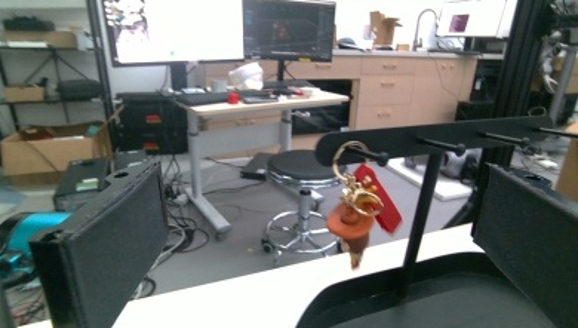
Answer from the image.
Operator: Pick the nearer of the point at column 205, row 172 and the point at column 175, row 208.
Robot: The point at column 175, row 208
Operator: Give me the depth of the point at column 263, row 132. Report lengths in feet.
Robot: 6.3 feet
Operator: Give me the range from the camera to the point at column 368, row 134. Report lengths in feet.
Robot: 0.8 feet
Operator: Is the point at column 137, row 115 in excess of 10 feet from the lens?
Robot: No
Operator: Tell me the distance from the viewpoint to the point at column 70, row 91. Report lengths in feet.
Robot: 7.7 feet
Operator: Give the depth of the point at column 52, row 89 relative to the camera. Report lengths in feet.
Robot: 7.9 feet
